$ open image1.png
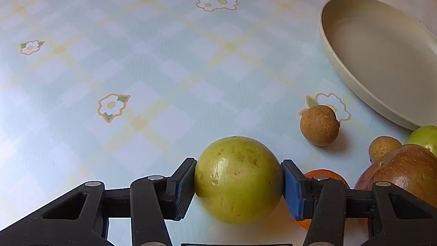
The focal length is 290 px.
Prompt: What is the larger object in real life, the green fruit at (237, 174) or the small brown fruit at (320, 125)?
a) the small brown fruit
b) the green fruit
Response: b

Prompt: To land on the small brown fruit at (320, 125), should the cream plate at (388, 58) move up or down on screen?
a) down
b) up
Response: a

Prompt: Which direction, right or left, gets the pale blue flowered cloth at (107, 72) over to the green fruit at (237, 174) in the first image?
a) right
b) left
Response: a

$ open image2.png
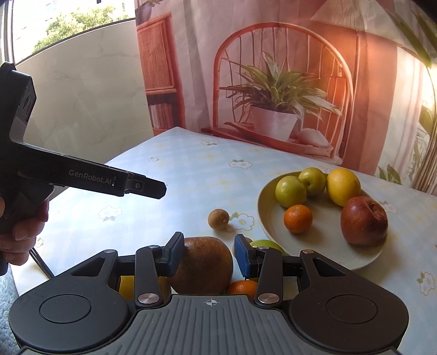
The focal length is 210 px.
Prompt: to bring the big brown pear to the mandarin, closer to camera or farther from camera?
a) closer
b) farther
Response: b

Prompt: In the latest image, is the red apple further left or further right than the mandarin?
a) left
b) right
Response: b

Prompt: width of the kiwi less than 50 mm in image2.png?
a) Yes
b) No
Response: a

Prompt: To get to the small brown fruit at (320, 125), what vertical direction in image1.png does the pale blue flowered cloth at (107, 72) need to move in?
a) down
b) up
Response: a

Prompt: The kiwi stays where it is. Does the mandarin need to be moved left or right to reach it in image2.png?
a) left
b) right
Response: a

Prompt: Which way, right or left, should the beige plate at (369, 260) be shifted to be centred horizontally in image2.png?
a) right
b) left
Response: b

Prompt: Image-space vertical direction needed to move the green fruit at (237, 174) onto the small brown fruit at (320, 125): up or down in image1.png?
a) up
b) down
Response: a

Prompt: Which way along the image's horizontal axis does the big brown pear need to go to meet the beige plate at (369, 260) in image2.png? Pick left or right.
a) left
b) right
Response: b

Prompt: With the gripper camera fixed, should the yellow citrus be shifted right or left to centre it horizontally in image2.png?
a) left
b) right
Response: a

